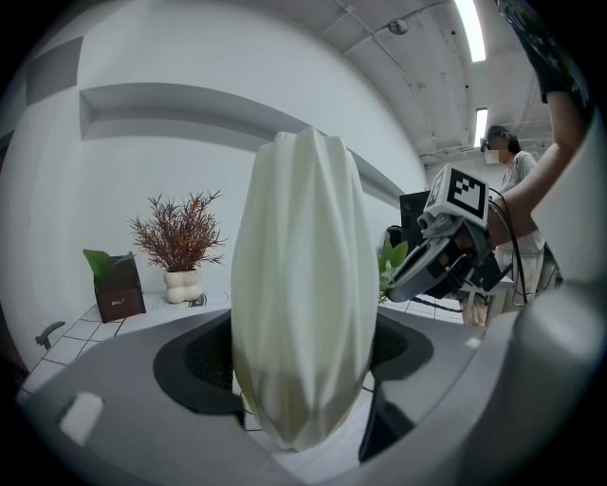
nearer to lens (pixel (252, 115) / pixel (332, 152)) - pixel (332, 152)
pixel (182, 283) camera distance - 28.2 cm
pixel (198, 192) distance from viewpoint - 48.0 cm
distance from pixel (246, 359) to pixel (403, 140) - 301.7 cm
